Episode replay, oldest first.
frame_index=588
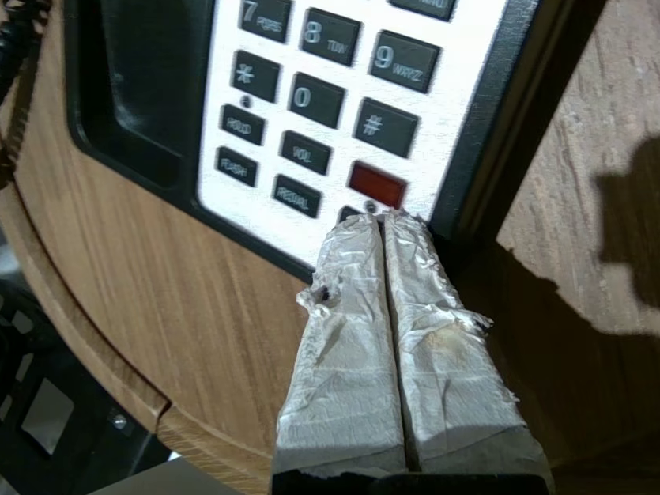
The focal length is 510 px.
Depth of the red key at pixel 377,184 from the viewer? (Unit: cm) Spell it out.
Twelve centimetres.

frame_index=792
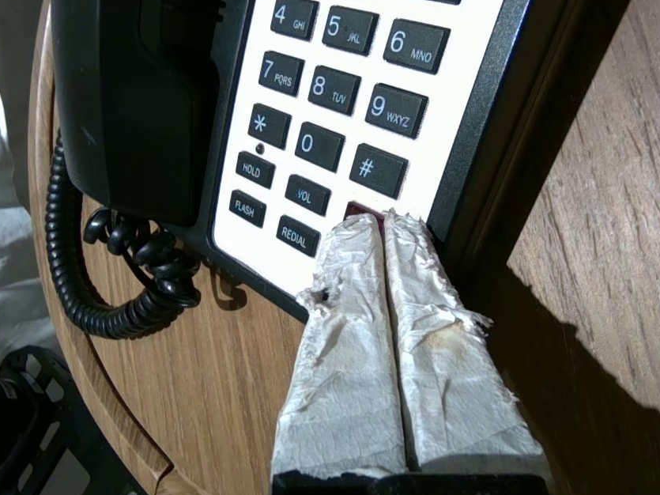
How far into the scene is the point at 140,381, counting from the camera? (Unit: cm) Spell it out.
Twenty-five centimetres.

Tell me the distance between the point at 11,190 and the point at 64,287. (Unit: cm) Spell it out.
Thirty centimetres.

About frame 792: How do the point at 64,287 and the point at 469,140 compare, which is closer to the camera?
The point at 469,140.

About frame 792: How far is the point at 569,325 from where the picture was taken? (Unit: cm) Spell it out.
Thirteen centimetres.

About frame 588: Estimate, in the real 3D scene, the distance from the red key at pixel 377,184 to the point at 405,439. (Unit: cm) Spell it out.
Seven centimetres.

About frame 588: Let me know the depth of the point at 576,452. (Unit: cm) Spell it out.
Fourteen centimetres.

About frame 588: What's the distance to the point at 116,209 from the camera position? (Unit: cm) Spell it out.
Twenty-four centimetres.

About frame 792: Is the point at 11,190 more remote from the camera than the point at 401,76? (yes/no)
Yes.

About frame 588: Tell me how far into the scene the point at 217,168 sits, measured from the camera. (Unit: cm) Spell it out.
Fifteen centimetres.

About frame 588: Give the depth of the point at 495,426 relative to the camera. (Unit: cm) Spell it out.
Seven centimetres.

